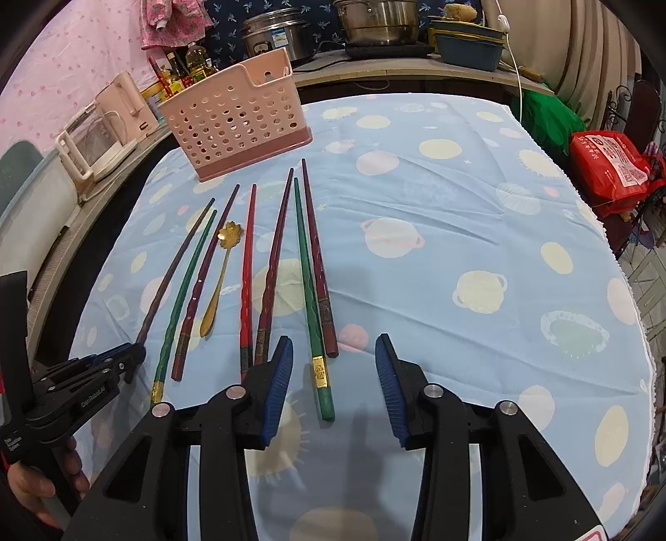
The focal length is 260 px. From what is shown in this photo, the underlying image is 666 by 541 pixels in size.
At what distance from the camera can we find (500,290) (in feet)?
0.510

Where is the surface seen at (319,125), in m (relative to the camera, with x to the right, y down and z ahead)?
(-0.025, -0.241, 0.353)

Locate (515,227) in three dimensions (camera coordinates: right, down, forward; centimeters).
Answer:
(15.6, -4.6, 18.0)

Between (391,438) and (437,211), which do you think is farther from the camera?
(437,211)

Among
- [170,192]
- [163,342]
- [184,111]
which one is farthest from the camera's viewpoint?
[170,192]

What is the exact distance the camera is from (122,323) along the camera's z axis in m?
0.216

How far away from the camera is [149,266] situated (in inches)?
10.06

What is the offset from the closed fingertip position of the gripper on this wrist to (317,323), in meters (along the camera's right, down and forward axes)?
(-0.013, -0.007, 0.041)

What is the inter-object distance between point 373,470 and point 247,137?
14.96 inches

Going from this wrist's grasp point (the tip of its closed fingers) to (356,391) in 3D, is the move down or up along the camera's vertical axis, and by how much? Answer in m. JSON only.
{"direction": "down", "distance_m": 0.030}

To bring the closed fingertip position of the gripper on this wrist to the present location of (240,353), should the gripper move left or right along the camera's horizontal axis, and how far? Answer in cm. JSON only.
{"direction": "left", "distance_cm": 6.9}

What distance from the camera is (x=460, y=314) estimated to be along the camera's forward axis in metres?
0.154

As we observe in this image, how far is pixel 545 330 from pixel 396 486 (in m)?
0.138

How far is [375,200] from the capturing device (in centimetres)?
22.7

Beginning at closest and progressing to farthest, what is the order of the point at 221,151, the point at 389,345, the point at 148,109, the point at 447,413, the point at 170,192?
the point at 447,413, the point at 389,345, the point at 221,151, the point at 170,192, the point at 148,109

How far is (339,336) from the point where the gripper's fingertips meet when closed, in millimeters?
35

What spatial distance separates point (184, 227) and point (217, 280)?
0.410 feet

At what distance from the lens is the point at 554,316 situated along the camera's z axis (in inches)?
5.25

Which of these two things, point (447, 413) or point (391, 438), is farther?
point (391, 438)

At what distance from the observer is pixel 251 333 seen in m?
0.177

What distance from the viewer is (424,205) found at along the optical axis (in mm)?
212

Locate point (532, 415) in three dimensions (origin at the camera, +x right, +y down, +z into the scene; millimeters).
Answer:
(120, 83, 105)

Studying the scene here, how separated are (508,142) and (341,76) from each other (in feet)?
1.486

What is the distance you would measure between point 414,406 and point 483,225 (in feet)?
0.572

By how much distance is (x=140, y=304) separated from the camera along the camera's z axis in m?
0.224

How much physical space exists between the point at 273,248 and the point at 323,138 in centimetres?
20.2

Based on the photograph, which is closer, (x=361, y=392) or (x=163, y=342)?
(x=361, y=392)
